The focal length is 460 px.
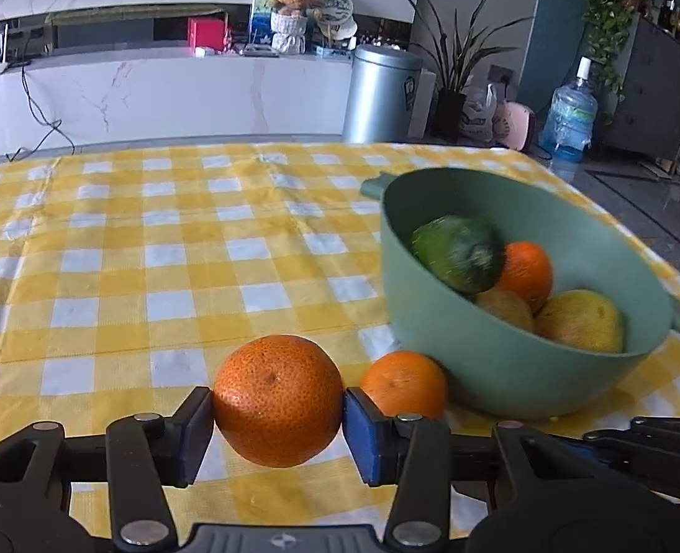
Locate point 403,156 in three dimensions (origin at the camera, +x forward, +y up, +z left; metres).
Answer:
(0.557, 0.147, -0.080)

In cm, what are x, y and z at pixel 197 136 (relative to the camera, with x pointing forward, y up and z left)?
(159.0, 51.8, 51.3)

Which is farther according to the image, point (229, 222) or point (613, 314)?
point (229, 222)

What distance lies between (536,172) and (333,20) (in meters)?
1.429

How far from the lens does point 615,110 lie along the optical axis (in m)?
2.289

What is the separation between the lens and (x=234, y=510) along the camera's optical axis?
7.01 inches

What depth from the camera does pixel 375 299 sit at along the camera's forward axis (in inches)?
12.53

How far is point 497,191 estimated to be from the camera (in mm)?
339

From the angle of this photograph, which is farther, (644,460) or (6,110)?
(6,110)

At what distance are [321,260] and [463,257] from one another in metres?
0.178

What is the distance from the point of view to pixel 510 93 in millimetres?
2340

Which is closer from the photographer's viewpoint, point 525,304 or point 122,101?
point 525,304

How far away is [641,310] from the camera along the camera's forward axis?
0.846 feet

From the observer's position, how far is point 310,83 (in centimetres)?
164.2

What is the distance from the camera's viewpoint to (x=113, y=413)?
20.4 centimetres

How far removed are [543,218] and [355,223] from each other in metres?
0.159

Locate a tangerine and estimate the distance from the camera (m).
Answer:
[279, 409], 0.130 m

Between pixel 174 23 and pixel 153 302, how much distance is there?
168.0 centimetres
